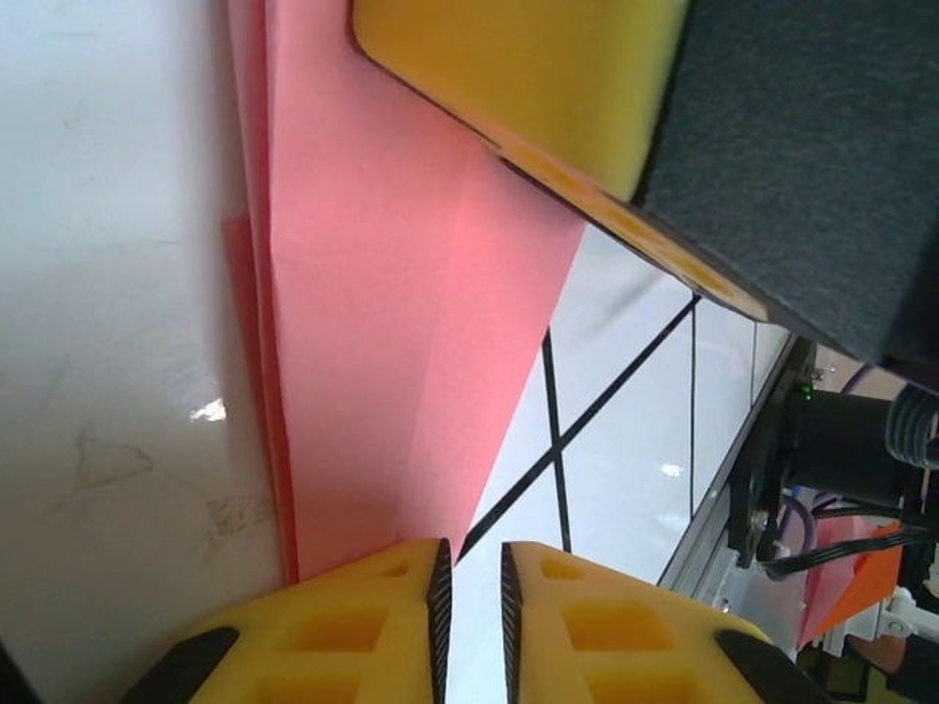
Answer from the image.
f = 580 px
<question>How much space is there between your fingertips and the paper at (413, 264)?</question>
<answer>About 49 millimeters.</answer>
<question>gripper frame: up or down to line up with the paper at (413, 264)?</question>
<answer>Up.</answer>
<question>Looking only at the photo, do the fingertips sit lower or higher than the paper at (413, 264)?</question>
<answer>Lower.</answer>
